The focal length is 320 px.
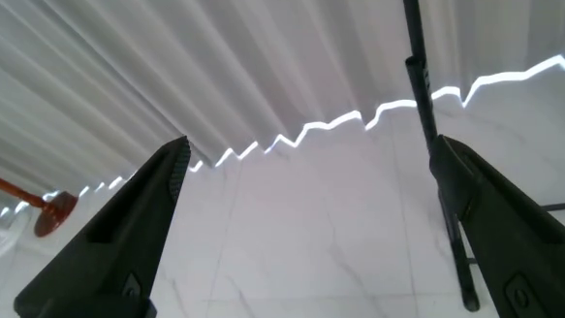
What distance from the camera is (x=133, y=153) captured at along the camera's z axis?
5.738 ft

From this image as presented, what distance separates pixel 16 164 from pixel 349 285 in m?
2.008

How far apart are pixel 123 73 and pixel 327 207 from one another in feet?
3.340

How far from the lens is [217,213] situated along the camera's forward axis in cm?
157.7

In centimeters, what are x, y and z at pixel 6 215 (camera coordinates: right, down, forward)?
(-209.1, 42.9, 237.1)

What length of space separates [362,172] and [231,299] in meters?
0.751

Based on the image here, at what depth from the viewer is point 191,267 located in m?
1.459

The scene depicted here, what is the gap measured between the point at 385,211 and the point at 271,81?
0.732 metres

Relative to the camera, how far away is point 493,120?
1199 millimetres

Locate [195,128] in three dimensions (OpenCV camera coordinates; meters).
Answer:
(-0.445, -0.156, 1.612)

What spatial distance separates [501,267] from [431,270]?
97.6 centimetres

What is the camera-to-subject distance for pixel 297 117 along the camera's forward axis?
157.9cm

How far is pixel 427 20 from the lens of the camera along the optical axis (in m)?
1.152

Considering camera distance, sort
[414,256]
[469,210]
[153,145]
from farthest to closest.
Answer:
[153,145], [414,256], [469,210]

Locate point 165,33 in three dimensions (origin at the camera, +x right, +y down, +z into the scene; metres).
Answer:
(-0.451, -0.484, 1.201)

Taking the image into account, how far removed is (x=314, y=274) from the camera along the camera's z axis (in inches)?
45.91

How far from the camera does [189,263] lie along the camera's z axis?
4.845 feet

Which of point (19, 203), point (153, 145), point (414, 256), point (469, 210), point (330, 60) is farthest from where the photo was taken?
point (19, 203)

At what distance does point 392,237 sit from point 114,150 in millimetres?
1488

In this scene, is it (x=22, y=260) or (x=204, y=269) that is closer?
(x=204, y=269)

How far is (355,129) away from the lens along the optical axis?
149.5 cm
